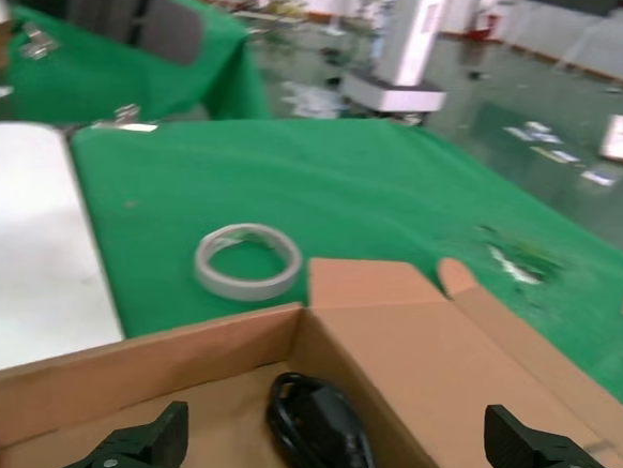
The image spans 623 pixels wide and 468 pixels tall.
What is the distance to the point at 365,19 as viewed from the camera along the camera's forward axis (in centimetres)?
499.7

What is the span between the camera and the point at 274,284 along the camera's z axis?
0.351 meters

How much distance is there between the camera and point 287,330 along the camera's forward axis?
288 mm

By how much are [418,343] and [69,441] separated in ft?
0.735

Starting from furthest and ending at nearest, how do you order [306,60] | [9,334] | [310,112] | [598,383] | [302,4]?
[302,4], [306,60], [310,112], [598,383], [9,334]

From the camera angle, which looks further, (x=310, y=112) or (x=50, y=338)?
(x=310, y=112)

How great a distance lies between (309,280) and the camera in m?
0.309

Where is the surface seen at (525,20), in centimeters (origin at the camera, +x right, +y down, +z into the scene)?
(272.7, -272.4, 530.8)

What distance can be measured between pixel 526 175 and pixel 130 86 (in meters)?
2.448

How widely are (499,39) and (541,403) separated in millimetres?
6404

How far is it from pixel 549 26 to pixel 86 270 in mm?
6259

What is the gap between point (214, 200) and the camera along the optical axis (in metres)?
0.464

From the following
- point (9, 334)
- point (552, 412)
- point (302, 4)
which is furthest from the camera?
point (302, 4)

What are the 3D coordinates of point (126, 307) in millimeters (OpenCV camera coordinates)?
(-141, 56, 318)

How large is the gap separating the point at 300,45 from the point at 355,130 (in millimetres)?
4459

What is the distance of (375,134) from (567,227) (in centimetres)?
33.6

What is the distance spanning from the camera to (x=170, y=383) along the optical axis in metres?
0.255

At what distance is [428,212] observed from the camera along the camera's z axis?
1.772 feet

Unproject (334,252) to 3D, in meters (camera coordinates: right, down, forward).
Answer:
(0.023, 0.019, 0.429)

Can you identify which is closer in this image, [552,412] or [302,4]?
[552,412]

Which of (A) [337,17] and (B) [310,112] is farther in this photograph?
(A) [337,17]

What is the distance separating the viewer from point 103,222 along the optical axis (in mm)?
397

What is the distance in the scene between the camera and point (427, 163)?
676 mm
